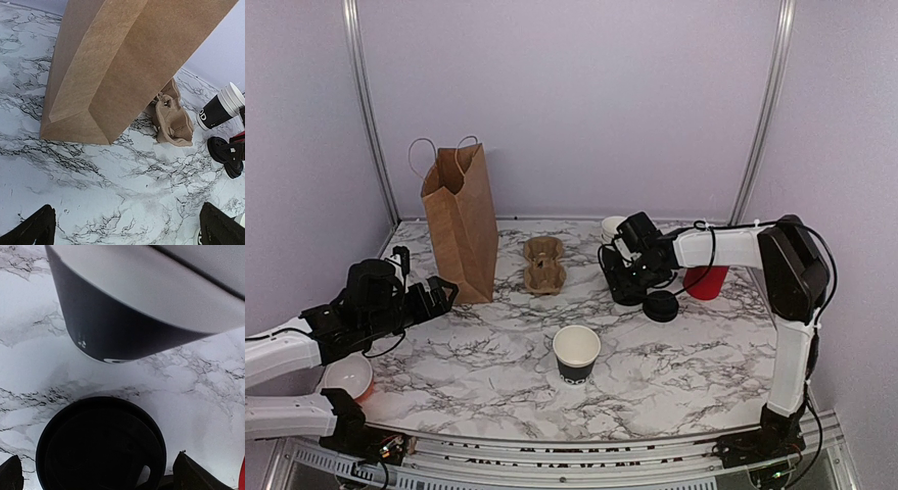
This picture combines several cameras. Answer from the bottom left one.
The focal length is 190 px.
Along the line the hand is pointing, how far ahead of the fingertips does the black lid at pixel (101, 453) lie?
0.010 m.
